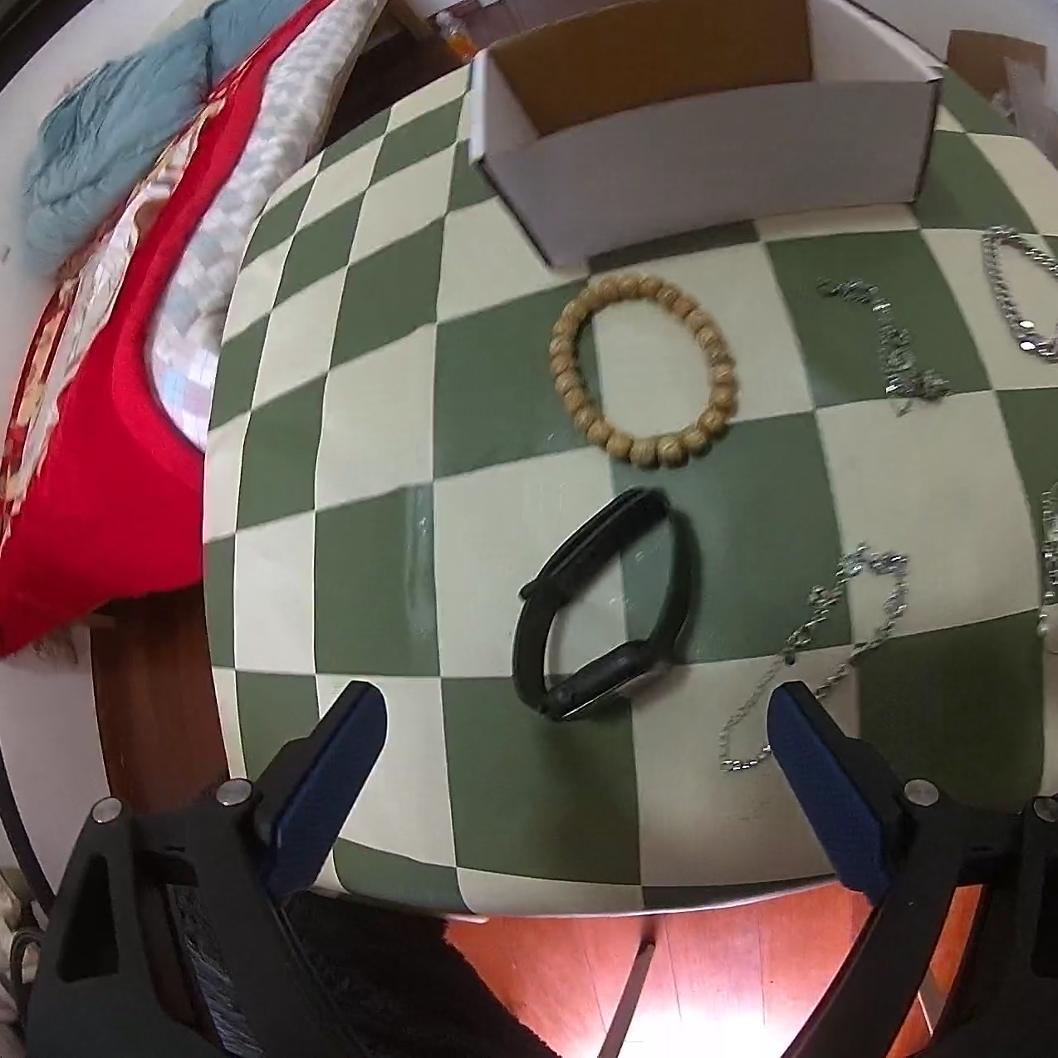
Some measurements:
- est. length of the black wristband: 7.7 centimeters
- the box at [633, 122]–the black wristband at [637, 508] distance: 13.7 centimeters
